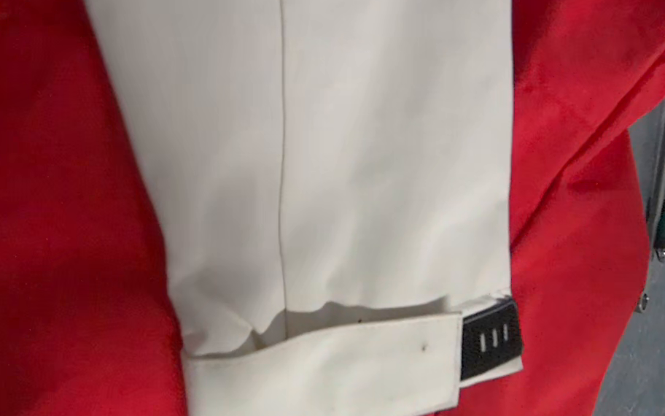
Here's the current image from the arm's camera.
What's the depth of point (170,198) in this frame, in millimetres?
~111 millimetres.
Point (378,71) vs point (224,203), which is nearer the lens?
Point (224,203).
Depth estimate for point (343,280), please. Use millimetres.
~140 millimetres.
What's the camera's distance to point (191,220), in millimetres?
~113 millimetres.
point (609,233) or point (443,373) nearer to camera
Point (443,373).
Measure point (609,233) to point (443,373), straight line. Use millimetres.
~104 millimetres.
